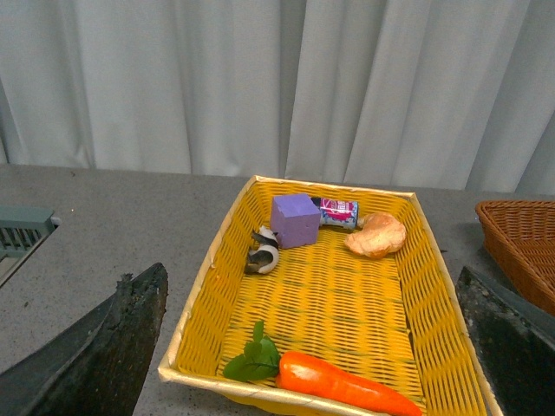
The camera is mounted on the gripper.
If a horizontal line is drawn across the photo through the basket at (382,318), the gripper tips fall above it.
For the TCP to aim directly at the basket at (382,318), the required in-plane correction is 0.122 metres to the right and 0.262 metres down.
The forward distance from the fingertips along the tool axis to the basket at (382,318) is 0.228 metres.
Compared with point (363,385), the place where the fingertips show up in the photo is higher.
